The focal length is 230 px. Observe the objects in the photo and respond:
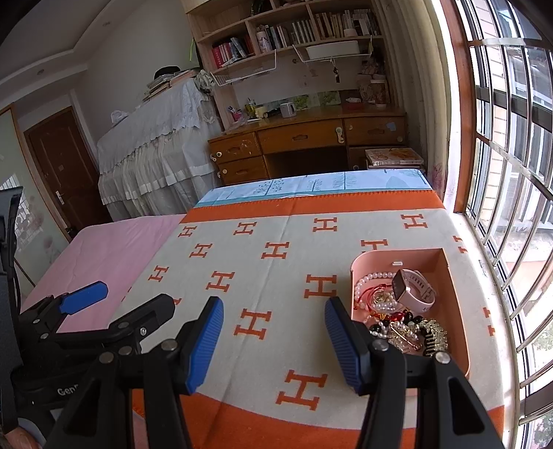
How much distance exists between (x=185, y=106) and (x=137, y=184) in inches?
30.78

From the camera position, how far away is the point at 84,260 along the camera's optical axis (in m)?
0.94

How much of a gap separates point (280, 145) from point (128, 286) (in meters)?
1.04

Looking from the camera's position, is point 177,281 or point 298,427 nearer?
point 298,427

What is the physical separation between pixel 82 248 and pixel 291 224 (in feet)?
4.99

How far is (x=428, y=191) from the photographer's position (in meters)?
0.42

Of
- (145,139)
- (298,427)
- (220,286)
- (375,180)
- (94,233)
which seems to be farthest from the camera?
(145,139)

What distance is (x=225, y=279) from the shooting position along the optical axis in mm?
372

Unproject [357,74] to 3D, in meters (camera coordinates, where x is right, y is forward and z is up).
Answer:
(0.564, 1.253, 1.065)

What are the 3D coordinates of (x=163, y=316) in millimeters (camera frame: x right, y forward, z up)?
(-74, 123, -58)

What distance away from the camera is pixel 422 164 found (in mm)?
789

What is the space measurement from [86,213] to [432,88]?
147.40 inches

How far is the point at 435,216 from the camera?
35.7 cm

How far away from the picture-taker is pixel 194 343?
0.247 ft

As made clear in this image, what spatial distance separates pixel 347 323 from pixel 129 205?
2.19 m

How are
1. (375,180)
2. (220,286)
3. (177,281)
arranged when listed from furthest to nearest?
(375,180) → (177,281) → (220,286)

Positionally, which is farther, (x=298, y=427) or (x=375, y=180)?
(x=375, y=180)

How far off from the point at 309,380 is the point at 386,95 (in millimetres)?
1435

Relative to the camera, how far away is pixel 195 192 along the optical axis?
1498 millimetres

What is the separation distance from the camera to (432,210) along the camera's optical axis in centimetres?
37.1

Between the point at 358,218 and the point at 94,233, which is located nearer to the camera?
the point at 358,218

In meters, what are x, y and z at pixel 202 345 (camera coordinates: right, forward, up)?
(-0.030, 0.079, -0.049)

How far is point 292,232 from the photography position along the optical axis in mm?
432
